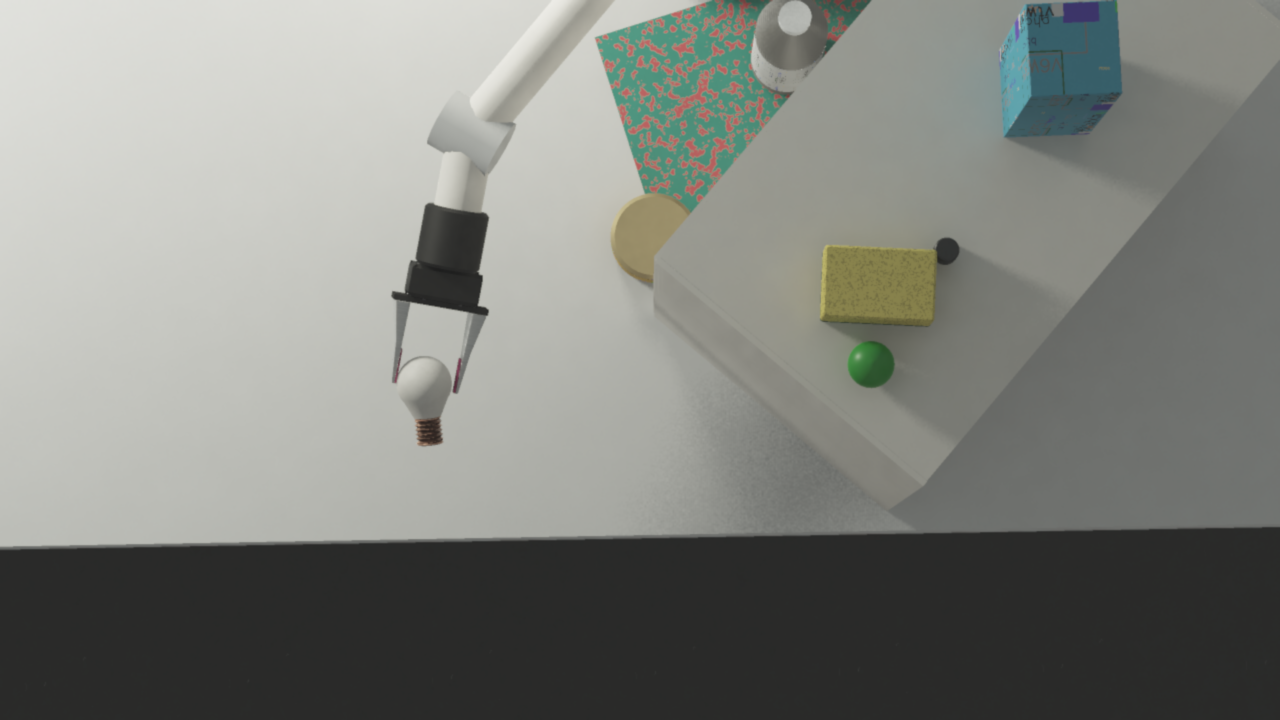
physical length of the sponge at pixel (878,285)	0.10 meters
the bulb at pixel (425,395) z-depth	3.05 meters
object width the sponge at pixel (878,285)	0.06 meters
